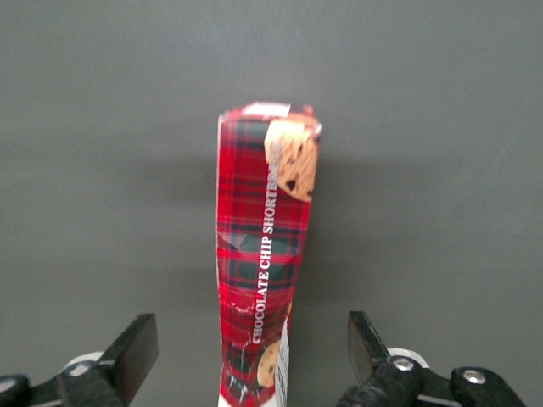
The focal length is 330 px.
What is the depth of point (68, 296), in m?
0.272
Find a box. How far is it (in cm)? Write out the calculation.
Pixel: (261, 246)
Edge pixels: (215, 253), (302, 256)
Size in the image = sqrt((302 - 215)**2 + (256 - 253)**2) = 87 px
Real size ~ 4.4 cm
Depth = focal length * real size / size in the image = 330 * 4.4 / 87 = 16.7 cm
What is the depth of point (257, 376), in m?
0.181
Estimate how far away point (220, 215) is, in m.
0.161
